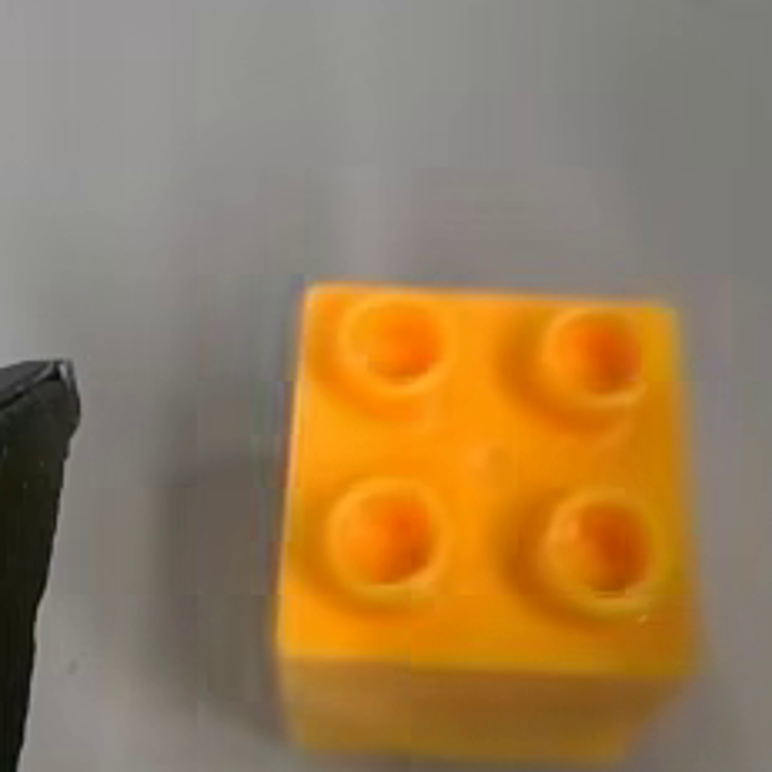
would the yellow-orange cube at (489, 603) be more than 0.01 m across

yes

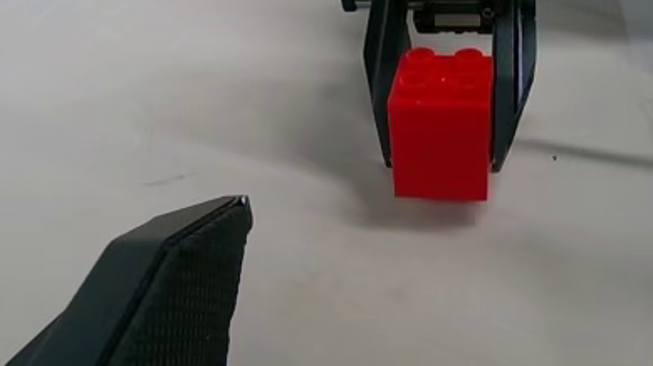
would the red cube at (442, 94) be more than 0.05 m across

no

